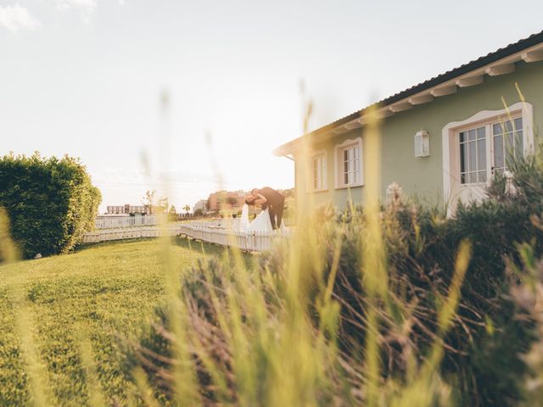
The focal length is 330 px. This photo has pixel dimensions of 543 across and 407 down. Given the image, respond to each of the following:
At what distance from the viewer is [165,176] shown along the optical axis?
0.67 metres

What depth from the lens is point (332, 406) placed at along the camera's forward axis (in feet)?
3.26

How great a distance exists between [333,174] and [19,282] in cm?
876

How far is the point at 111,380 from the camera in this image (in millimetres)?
3080

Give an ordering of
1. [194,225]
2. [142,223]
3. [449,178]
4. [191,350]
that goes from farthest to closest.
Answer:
[142,223] → [194,225] → [449,178] → [191,350]

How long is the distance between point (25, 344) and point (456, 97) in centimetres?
856

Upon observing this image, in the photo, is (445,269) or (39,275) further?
(39,275)

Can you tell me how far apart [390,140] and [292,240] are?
8245mm

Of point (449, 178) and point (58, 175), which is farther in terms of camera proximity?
point (58, 175)

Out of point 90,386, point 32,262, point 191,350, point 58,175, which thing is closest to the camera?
point 191,350

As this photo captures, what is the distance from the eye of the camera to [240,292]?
1775mm

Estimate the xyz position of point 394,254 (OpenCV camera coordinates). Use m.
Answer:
(0.66, 0.28, 1.80)

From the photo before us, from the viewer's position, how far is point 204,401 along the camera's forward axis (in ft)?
4.17

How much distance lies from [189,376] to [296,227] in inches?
32.6

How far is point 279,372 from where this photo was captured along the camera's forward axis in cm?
80

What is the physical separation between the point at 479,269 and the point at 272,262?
1.18 metres

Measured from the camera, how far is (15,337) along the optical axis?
13.8 feet

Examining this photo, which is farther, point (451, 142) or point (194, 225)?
point (194, 225)

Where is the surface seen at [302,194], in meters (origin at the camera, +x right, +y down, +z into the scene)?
(0.13, -0.04, 1.40)

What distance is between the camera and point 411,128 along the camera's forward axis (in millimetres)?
8398

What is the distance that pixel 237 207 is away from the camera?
3.94ft

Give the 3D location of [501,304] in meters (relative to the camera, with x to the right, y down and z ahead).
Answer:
(1.00, 0.44, 1.46)

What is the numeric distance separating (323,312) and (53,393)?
10.1 ft
